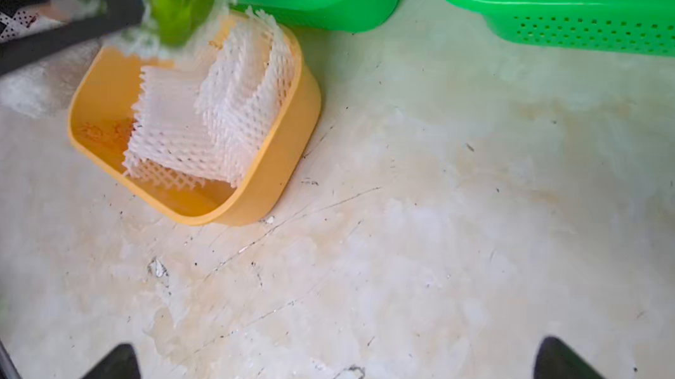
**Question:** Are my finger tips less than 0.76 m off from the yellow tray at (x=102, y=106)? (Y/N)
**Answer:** Y

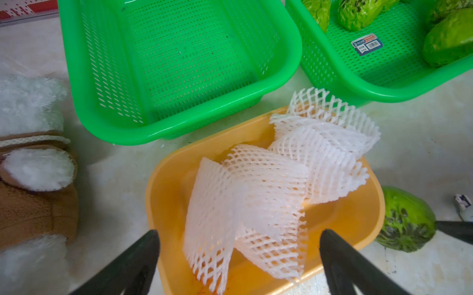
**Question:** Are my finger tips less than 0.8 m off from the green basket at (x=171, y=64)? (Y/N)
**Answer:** Y

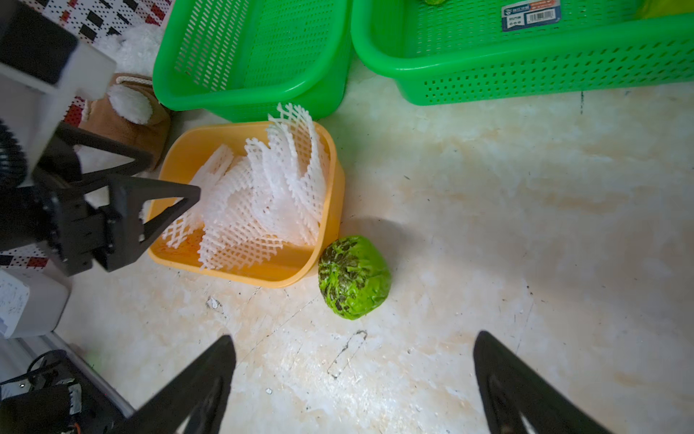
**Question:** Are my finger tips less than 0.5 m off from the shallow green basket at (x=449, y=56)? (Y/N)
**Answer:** Y

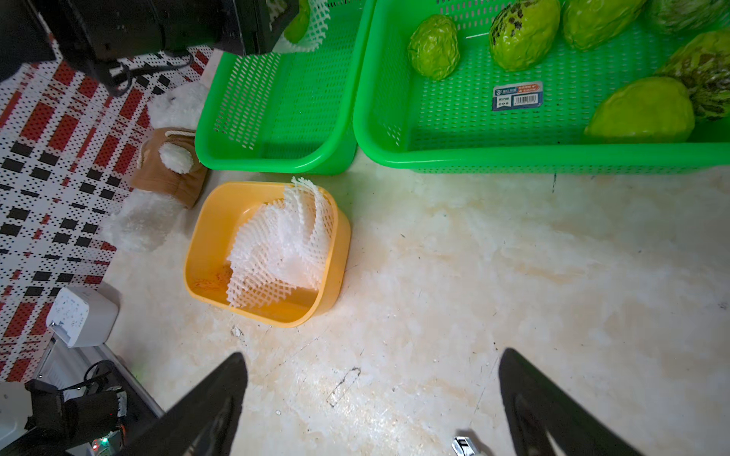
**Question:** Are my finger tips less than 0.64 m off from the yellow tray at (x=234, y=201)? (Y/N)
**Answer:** Y

